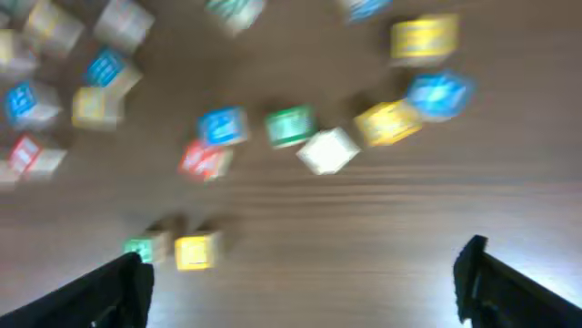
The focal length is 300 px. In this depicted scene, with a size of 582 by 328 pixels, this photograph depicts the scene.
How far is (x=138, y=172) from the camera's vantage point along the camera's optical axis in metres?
0.320

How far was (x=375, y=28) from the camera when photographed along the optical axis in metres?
0.285

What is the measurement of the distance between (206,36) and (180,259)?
23.5 cm

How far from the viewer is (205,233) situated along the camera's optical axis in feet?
1.008

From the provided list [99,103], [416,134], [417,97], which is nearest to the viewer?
[417,97]

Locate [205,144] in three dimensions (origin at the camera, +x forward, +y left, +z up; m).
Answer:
(0.277, 0.078, 0.017)

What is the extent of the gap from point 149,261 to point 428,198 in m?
0.277

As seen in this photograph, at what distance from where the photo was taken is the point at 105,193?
1.068 feet

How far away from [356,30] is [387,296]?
0.258 m

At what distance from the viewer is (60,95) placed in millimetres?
335

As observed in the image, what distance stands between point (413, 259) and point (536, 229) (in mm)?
110

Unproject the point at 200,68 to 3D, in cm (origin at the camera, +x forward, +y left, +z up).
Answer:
(31.1, 9.3, 9.9)

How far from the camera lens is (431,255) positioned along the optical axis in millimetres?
275

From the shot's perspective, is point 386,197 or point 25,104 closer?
point 386,197

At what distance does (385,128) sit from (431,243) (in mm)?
119

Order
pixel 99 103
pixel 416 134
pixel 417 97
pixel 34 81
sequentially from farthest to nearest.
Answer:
1. pixel 34 81
2. pixel 99 103
3. pixel 416 134
4. pixel 417 97

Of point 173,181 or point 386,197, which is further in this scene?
point 173,181

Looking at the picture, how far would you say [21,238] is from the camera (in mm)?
340

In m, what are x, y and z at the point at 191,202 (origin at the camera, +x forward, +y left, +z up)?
(0.311, 0.102, -0.042)

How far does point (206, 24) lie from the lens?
0.311 meters

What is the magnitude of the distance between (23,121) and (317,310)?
0.386 metres

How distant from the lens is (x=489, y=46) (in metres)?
0.269

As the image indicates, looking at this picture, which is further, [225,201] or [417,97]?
[225,201]
